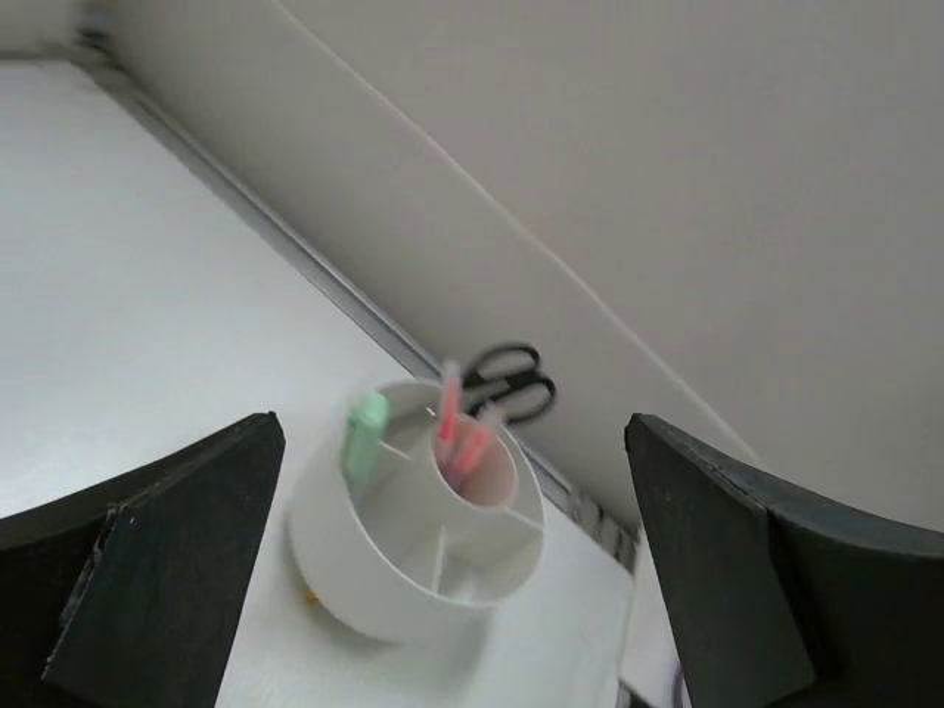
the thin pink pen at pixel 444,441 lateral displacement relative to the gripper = 1.2 cm left
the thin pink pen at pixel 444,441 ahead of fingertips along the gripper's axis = 8.8 cm
